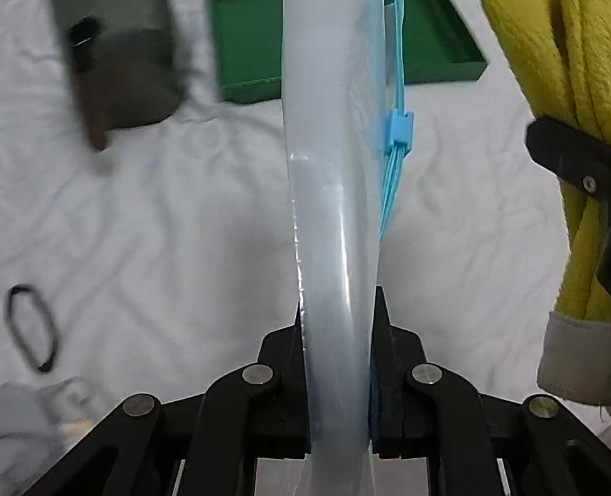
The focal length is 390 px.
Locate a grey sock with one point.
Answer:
(0, 444)

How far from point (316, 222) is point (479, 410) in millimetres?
59

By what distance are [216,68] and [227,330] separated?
0.883ft

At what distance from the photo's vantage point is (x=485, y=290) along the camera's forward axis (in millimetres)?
341

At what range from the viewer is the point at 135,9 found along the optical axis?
0.704 ft

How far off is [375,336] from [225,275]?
0.242 meters

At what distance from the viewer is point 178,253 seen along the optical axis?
0.325 metres

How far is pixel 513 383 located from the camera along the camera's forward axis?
0.321 meters

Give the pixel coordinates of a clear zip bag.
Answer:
(334, 129)

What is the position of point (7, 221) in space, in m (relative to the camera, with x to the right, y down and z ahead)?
(-0.311, -0.016, 0.314)

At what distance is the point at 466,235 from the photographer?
35.3 cm

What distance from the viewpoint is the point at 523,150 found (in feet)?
1.265

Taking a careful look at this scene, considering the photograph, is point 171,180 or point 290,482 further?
point 171,180

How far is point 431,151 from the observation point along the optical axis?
0.373 m

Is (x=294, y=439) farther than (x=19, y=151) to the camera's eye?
No

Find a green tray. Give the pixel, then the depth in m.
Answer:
[434,43], 0.414 m

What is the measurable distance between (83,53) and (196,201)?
0.165m

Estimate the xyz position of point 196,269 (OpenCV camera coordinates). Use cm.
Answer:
(-9.3, 2.0, 32.3)

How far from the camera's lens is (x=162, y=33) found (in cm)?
25.9

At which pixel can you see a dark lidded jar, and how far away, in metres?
[107,10], 0.200 metres

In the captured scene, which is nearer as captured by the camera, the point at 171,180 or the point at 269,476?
the point at 269,476
